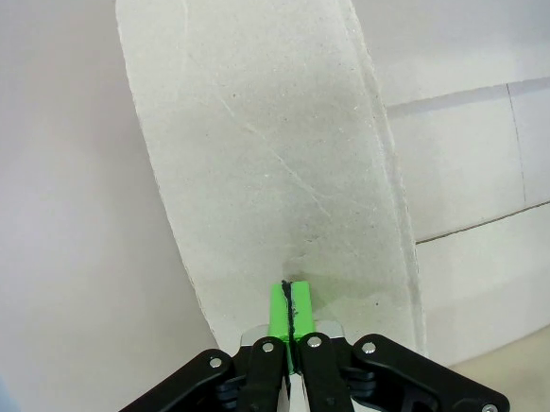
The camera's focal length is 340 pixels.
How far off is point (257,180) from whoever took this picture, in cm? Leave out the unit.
15.5
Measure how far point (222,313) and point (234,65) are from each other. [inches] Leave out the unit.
4.9
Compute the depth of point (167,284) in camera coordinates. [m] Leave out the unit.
0.245
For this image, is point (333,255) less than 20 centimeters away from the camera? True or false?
True
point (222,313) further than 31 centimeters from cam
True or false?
False
